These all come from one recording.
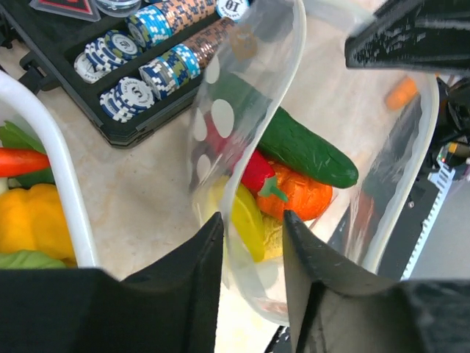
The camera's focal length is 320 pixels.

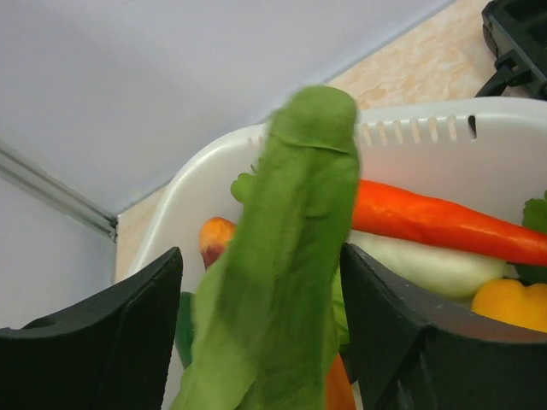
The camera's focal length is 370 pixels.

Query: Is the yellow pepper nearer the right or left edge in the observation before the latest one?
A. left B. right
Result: A
